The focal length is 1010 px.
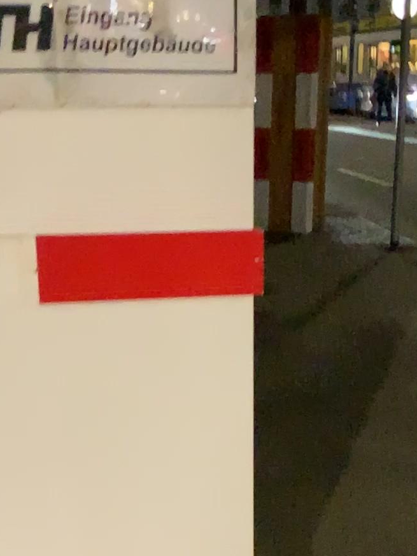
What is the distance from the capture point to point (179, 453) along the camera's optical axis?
232cm

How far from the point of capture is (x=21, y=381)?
2.22 metres

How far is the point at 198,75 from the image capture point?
217 cm

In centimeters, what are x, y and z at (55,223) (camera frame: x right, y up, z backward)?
(-32, 11, -218)

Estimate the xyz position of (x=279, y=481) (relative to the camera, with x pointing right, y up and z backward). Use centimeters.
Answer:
(26, -74, -363)

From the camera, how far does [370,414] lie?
14.2ft

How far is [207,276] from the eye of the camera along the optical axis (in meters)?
2.25

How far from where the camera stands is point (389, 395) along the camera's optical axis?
457 centimetres

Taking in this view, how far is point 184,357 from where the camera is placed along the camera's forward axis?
7.46 ft

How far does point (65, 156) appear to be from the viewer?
216 centimetres

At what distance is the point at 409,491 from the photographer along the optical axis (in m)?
3.57
